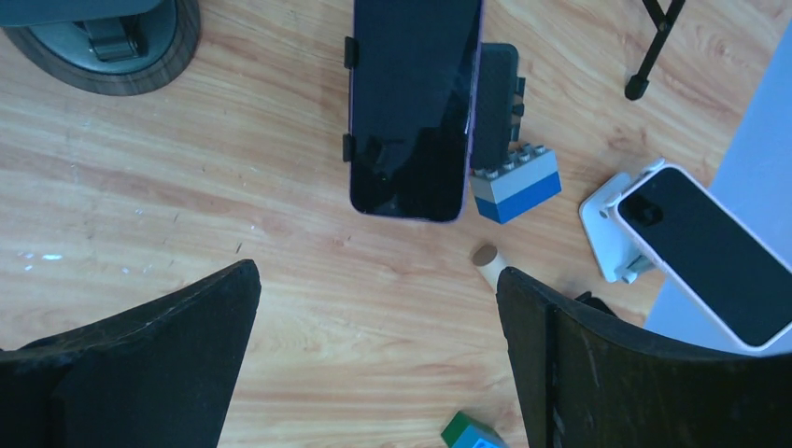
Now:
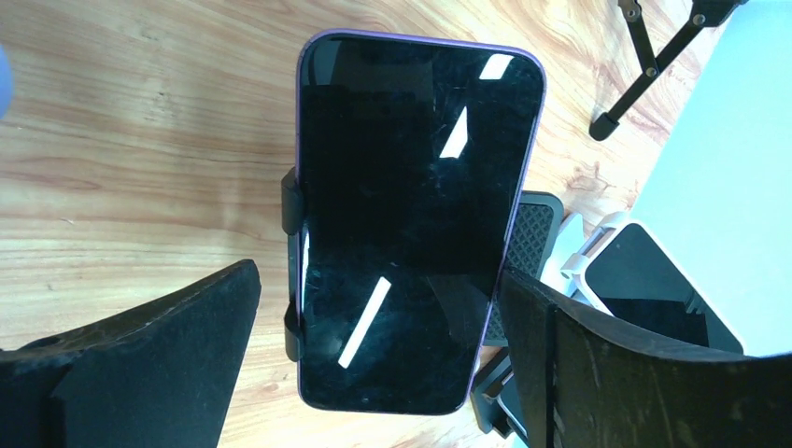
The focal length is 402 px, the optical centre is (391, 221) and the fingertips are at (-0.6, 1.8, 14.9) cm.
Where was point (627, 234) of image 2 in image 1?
[664, 177]
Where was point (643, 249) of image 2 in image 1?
[684, 192]
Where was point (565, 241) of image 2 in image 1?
[607, 191]
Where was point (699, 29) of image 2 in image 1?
out of view
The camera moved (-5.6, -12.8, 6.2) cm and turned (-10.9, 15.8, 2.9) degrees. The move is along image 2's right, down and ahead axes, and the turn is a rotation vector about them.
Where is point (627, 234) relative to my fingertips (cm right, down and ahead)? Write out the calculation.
Same point in image 1: (664, 177)
Lens distortion: small
Without the rotation = (664, 177) rotated by (10.9, -15.8, -2.9) degrees = (528, 98)
Shift in y = 98 - 234 = -136 px
Pixels from centre = 98 - 221 = -123 px
Depth = (focal length · move down - pixels from centre · move ahead) / shift = (402 · (-12.8) - (-123) · 6.2) / (-136) = (-5145.6 - (-762.6)) / (-136) = -4383 / (-136) = 32.2 cm
Right of the camera = (x - centre x) · depth / focal length = (627 - 391) · 32.2 / 402 = 18.9 cm
Down from the camera = (y - centre y) · depth / focal length = (234 - 221) · 32.2 / 402 = 1.0 cm
Offset = (right, down, depth) - fingertips = (18.9, 1.0, 32.2) - (-0.6, 1.8, 14.9) = (19.5, -0.8, 17.3) cm
Would the fingertips close on that exact spot? no
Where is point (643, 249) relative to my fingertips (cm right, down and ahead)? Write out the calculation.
Same point in image 1: (684, 192)
Lens distortion: small
Without the rotation = (684, 192) rotated by (10.9, -15.8, -2.9) degrees = (542, 112)
Shift in y = 112 - 249 = -137 px
Pixels from centre = 112 - 221 = -109 px
Depth = (focal length · move down - pixels from centre · move ahead) / shift = (402 · (-12.8) - (-109) · 6.2) / (-137) = (-5145.6 - (-675.8)) / (-137) = -4469.8 / (-137) = 32.6 cm
Right of the camera ≈ 20.7 cm
Down from the camera ≈ 2.3 cm
Offset = (right, down, depth) - fingertips = (20.7, 2.3, 32.6) - (-0.6, 1.8, 14.9) = (21.3, 0.5, 17.7) cm
Would the fingertips close on that exact spot? no
